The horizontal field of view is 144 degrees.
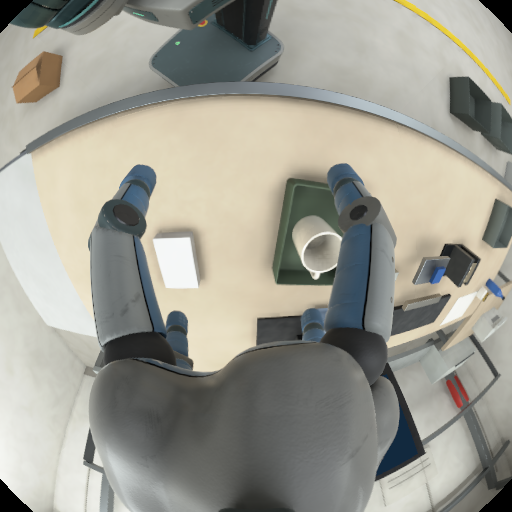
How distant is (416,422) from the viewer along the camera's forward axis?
170.4 cm

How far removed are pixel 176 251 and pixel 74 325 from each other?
0.94m

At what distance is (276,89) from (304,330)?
0.43m

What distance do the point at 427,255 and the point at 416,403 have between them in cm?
342.6

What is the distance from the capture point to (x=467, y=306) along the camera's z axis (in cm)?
92.7

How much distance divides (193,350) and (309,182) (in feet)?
2.54

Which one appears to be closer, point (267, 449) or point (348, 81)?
point (267, 449)

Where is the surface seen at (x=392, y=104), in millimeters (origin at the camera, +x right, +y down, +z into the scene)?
(914, -1014, 881)

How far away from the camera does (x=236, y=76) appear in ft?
2.12

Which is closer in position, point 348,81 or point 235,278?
point 235,278

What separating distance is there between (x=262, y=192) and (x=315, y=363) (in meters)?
0.46

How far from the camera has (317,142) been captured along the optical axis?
40.2 centimetres

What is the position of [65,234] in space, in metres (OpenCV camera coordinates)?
(-0.618, -0.070, 0.456)

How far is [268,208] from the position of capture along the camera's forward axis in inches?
19.01

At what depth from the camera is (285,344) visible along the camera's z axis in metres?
0.04

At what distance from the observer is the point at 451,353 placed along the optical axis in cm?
148.8

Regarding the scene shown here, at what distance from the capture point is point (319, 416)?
23 mm

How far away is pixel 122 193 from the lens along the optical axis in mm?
77

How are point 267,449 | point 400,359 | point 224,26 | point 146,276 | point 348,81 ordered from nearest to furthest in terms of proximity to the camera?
point 267,449
point 146,276
point 224,26
point 348,81
point 400,359

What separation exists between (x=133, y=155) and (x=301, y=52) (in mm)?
1133

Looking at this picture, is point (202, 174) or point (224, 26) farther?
point (224, 26)

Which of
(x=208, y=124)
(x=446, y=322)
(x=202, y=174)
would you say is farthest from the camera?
(x=446, y=322)

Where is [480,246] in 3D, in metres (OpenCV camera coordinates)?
(1.220, -0.052, 0.623)
